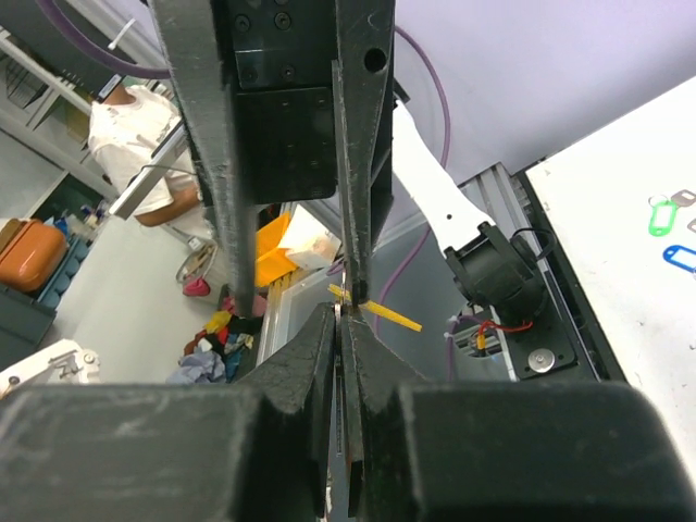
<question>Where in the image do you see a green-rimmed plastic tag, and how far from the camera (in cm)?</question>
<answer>x=660, y=215, 50.2 cm</answer>
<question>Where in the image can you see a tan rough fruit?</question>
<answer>I'd need a view that shows the tan rough fruit, and this one doesn't.</answer>
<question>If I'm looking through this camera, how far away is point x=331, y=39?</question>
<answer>Its depth is about 16.0 cm.</answer>
